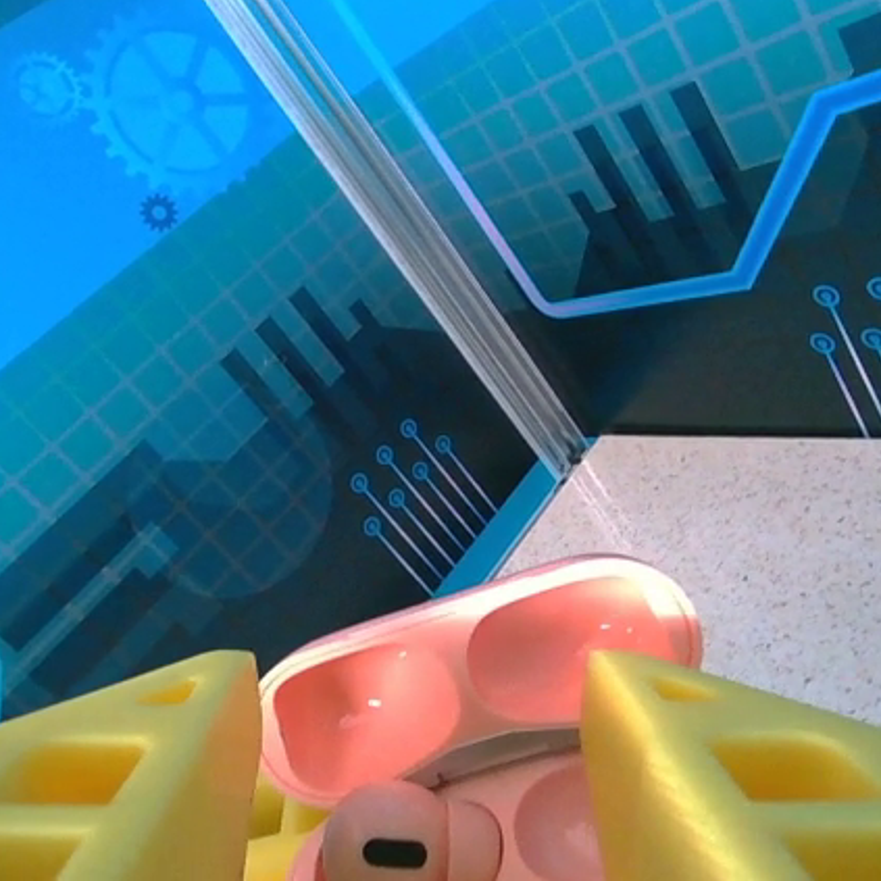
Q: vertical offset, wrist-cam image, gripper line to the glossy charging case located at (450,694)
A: 0.9 cm down.
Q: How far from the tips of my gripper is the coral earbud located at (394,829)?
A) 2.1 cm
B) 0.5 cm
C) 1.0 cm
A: A) 2.1 cm
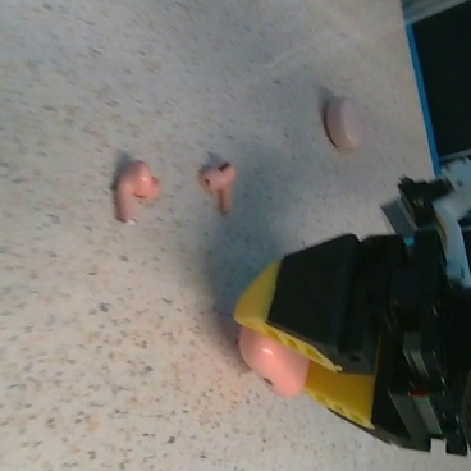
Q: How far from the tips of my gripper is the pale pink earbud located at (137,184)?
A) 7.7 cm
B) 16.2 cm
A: B) 16.2 cm
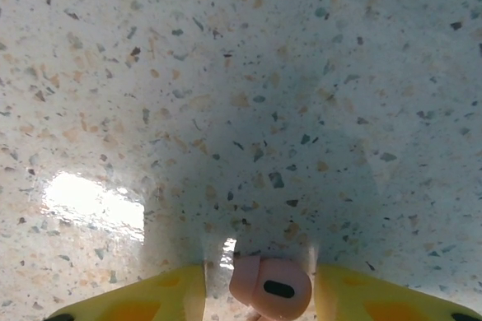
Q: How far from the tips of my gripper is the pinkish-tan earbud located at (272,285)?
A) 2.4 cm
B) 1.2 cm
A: B) 1.2 cm
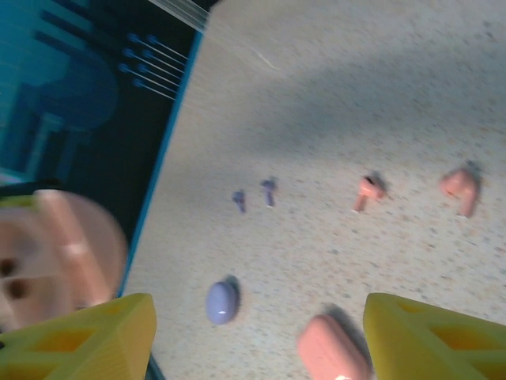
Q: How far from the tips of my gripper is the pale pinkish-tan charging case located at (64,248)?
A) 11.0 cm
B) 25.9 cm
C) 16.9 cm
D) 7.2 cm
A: D) 7.2 cm
